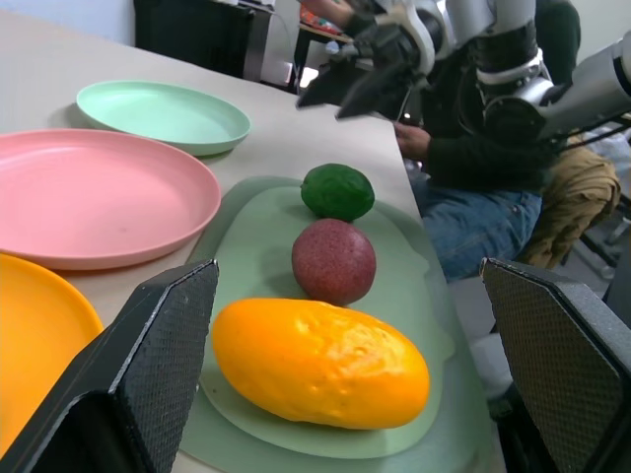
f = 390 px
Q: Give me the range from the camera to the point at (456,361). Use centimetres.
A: 26.0 centimetres
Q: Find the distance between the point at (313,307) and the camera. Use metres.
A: 0.191 metres
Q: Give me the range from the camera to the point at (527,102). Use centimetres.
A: 39.3 centimetres
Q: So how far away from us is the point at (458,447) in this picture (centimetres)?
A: 20.8 centimetres
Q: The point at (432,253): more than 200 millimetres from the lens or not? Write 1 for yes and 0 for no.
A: 1
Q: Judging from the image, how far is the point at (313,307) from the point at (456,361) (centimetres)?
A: 12.7 centimetres
